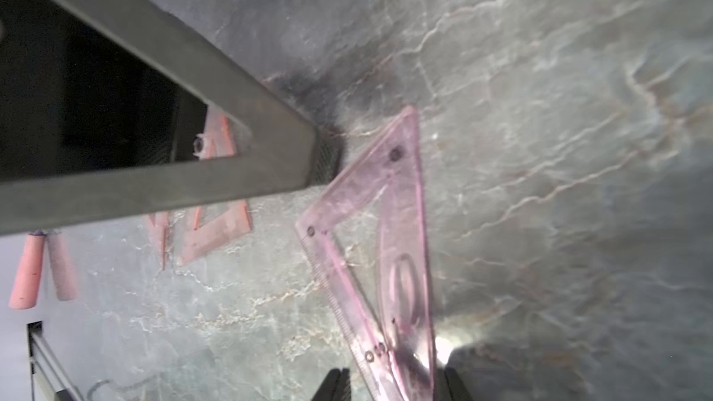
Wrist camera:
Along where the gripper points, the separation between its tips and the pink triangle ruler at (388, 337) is 17 millimetres.
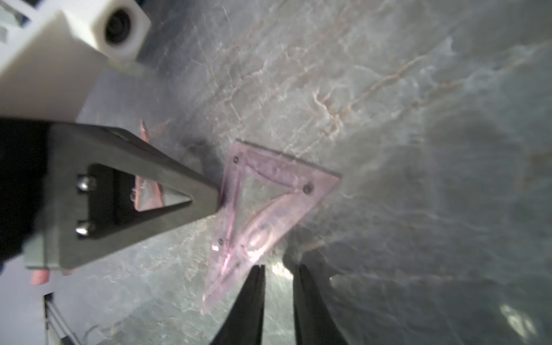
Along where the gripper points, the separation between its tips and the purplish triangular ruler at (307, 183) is 20 millimetres.
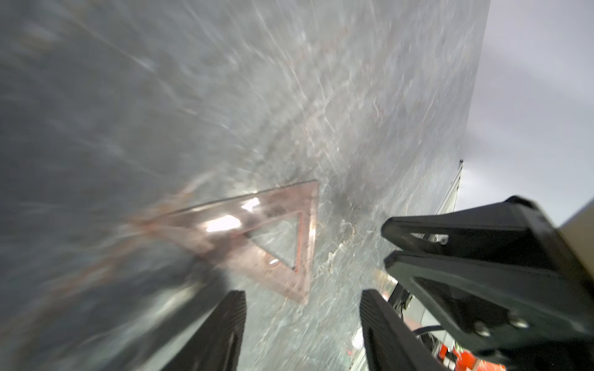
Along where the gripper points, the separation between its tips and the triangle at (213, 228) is 8 millimetres.
